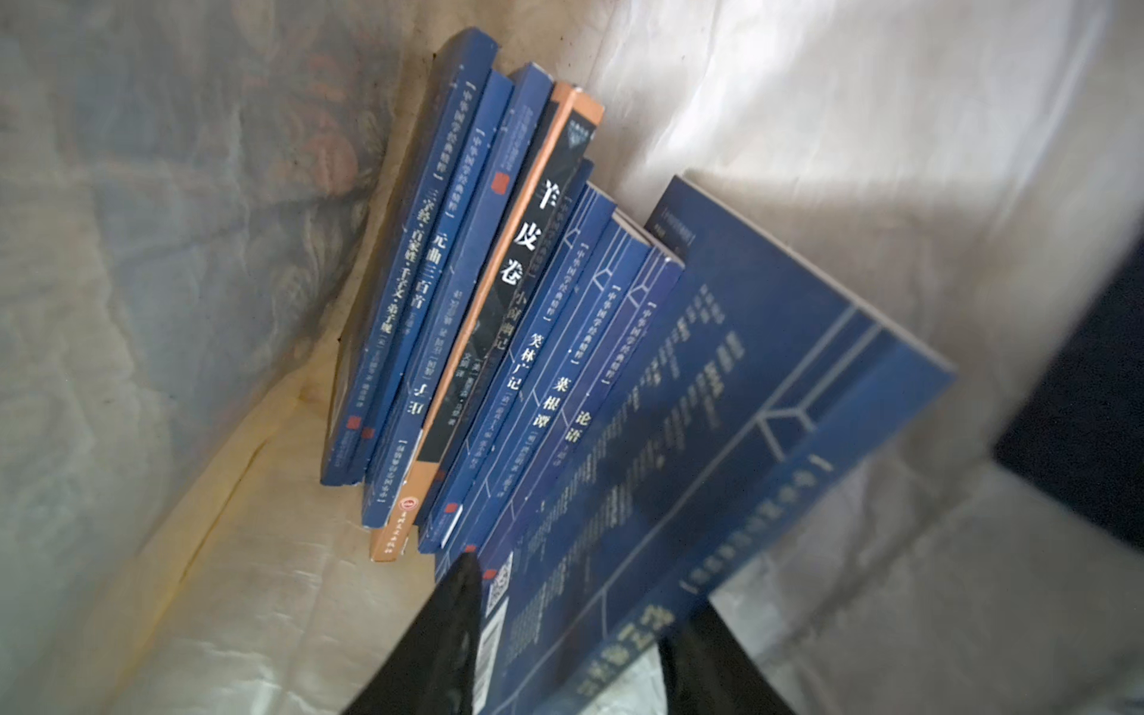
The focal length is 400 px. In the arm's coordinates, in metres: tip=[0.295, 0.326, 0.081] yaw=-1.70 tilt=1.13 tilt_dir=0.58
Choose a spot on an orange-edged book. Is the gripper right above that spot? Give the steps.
Orange-edged book: pixel (574, 112)
Going straight down, the gripper lands at: (572, 578)
Offset right in the image: about 0.012 m
Offset up in the image: about 0.116 m
Image right, in the arm's axes = (cos(yaw), sin(yaw)) = (cos(-1.70), sin(-1.70)) = (-0.129, -0.992)
Image up, in the arm's axes = (-sin(yaw), cos(yaw)) = (0.992, -0.129)
Move = offset right * image right + offset up * image up = 0.012 * (-0.129, -0.992) + 0.116 * (0.992, -0.129) = (0.114, -0.027) m
New position = tip + move = (0.295, 0.326) + (0.114, -0.027) = (0.409, 0.299) m
Distance to move = sqrt(0.114^2 + (-0.027)^2) = 0.117 m
Lined up (within 0.02 m)? 0.117 >= 0.02, so no
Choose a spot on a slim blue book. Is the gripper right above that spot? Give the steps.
Slim blue book: pixel (462, 65)
Going straight down, the gripper lands at: (572, 578)
Offset right in the image: about -0.012 m
Offset up in the image: about 0.136 m
Image right, in the arm's axes = (cos(yaw), sin(yaw)) = (cos(-1.70), sin(-1.70)) = (-0.129, -0.992)
Image up, in the arm's axes = (-sin(yaw), cos(yaw)) = (0.992, -0.129)
Move = offset right * image right + offset up * image up = -0.012 * (-0.129, -0.992) + 0.136 * (0.992, -0.129) = (0.136, -0.006) m
New position = tip + move = (0.295, 0.326) + (0.136, -0.006) = (0.431, 0.320) m
Distance to move = sqrt(0.136^2 + (-0.006)^2) = 0.136 m
Lined up (within 0.02 m)? 0.136 >= 0.02, so no
